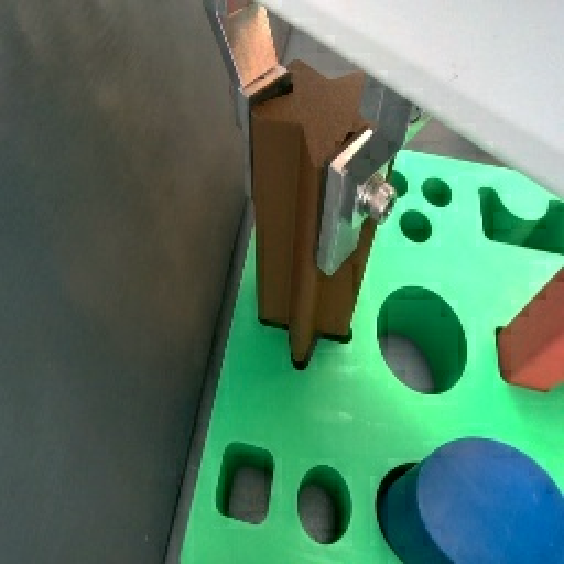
Need depth of pixel (x=135, y=58) from the camera.
24.2 cm
How far back from the lens is pixel (x=289, y=309)?
18.3 cm
For this image, determine the depth of pixel (x=201, y=302).
25.0 cm
how about pixel (x=485, y=369), is it farther than 50 cm from the camera
no
Say which is more distant from the camera: pixel (x=263, y=208) or pixel (x=296, y=483).
pixel (x=296, y=483)
distance camera pixel (x=540, y=115)
6.1 cm
